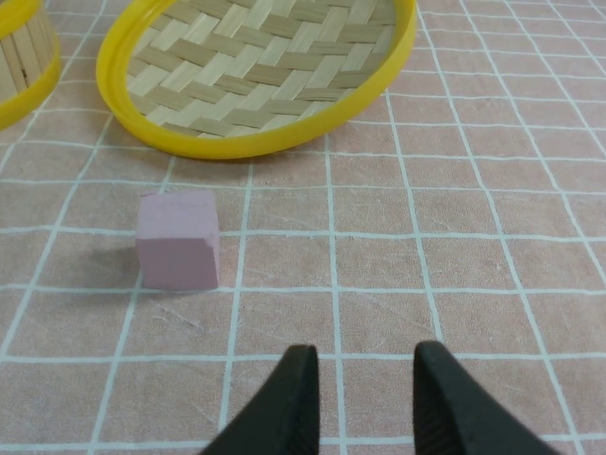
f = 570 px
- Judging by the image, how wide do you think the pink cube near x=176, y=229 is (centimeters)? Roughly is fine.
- Around 4 cm.
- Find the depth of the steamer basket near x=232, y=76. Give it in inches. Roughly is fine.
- Around 16 in.
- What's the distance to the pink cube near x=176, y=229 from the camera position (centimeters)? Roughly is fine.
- Around 26 cm.
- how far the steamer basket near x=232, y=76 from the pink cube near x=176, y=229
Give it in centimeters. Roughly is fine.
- Around 18 cm.
